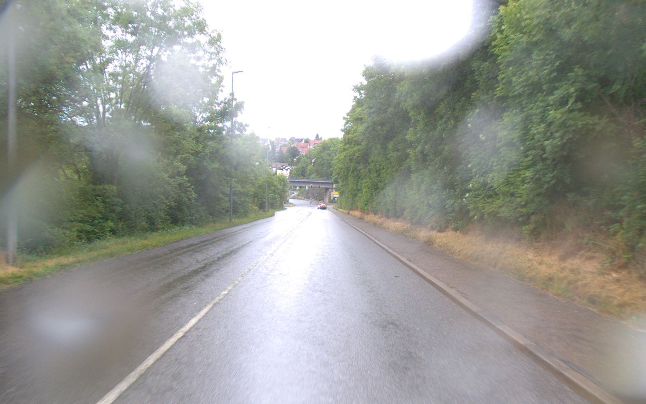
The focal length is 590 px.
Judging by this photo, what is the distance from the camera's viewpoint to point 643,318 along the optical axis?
25.7 ft

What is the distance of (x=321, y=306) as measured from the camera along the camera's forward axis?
8896 millimetres

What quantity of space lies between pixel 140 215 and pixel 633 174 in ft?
63.6

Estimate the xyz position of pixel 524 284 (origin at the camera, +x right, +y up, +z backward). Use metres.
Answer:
(4.02, -1.58, -11.70)

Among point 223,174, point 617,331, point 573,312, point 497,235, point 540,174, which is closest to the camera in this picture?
point 617,331

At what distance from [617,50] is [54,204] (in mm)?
16167

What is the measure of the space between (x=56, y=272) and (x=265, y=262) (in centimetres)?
501

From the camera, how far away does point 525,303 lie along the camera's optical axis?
8.99m

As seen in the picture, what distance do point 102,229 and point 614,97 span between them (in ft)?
56.8

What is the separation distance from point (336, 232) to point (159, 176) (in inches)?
365

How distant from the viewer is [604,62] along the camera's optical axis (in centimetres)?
1248

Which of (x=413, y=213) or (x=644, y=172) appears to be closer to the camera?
(x=644, y=172)

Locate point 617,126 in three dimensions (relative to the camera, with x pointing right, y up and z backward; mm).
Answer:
(5957, 1448, -11792)

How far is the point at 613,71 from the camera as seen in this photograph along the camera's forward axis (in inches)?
498

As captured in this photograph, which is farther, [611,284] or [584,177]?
[584,177]

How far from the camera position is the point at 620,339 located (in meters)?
6.66

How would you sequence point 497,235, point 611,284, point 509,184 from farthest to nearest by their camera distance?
point 497,235 → point 509,184 → point 611,284

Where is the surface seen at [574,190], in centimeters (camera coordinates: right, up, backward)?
(627, 27, -1459)

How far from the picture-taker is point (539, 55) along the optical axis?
13209 millimetres

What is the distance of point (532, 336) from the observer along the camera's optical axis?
6.60m

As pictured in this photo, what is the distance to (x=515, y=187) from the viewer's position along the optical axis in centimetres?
1616

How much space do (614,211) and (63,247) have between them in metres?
13.4

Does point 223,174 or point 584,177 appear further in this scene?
point 223,174
